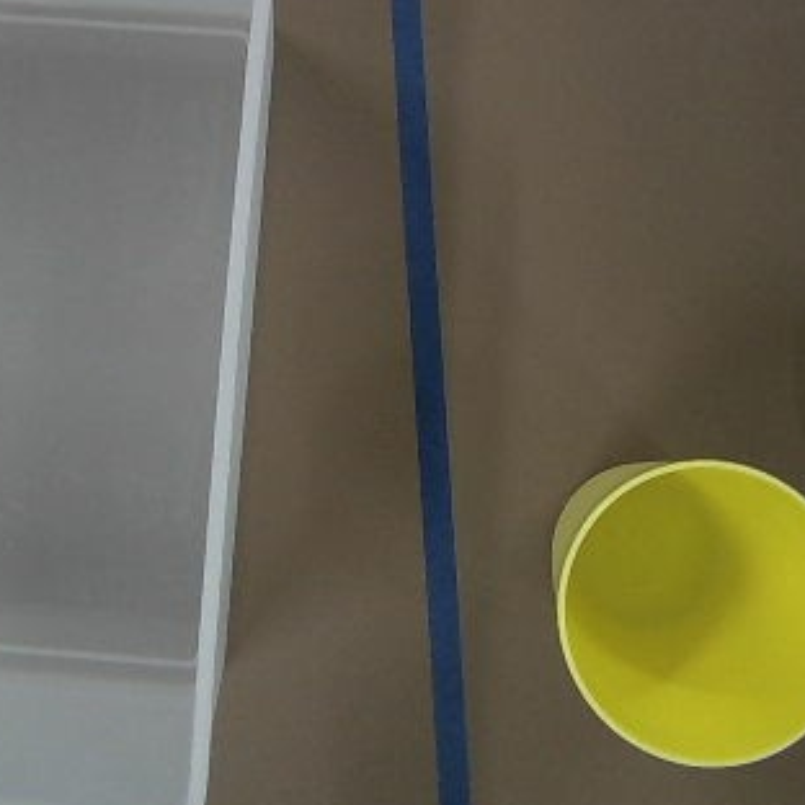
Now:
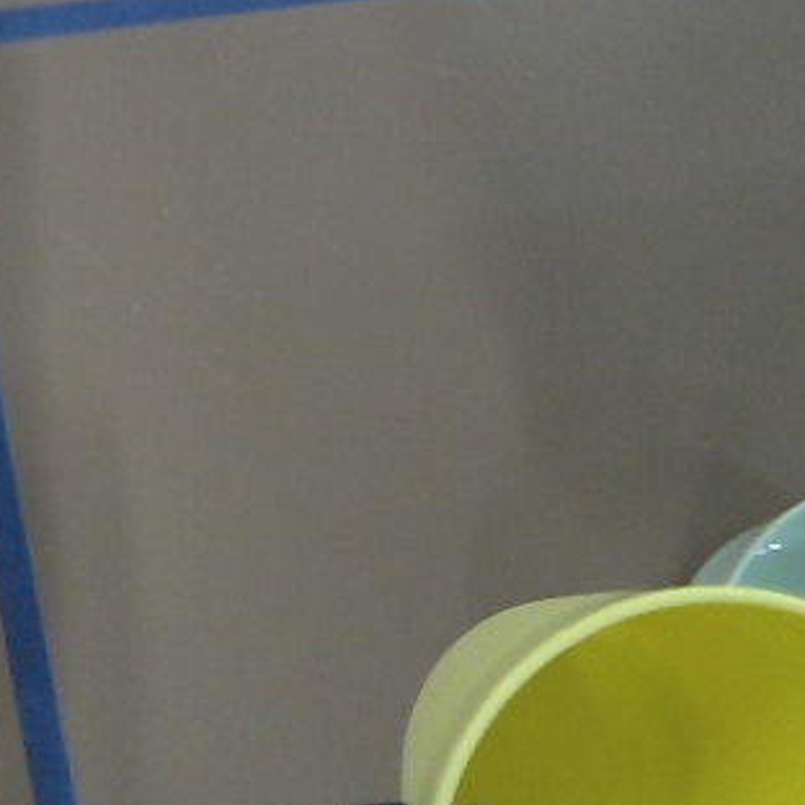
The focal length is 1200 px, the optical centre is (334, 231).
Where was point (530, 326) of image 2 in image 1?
out of view
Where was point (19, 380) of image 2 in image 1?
[446, 113]
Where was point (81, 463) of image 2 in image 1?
[487, 186]
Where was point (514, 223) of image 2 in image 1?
out of view
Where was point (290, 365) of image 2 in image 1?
[670, 132]
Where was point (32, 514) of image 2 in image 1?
[444, 219]
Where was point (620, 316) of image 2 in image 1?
out of view
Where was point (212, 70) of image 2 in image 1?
out of view
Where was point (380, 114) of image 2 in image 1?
out of view
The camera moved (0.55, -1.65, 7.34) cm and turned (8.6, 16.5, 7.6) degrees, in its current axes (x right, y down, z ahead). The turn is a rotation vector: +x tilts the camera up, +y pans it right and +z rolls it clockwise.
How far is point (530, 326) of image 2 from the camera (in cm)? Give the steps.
Match in image 1: out of view, so can't triangulate
Depth ≈ 36.0 cm
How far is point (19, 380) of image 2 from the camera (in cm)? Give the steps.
Match in image 1: (446, 113)
Lens distortion: small
Corrected for the turn = (446, 113) rotated by (-8.6, -16.5, -7.6) degrees = (93, 303)
Shift in y = 303 − 380 = -77 px
Pixels from centre = 303 − 231 = 72 px
Depth = (focal length × move down − pixels from centre × move ahead) ÷ shift = (1200 × (-1.65) − 72 × 7.34) ÷ (-77) = (-1980 − 528.48) ÷ (-77) = -2508.48 ÷ (-77) = 32.6 cm
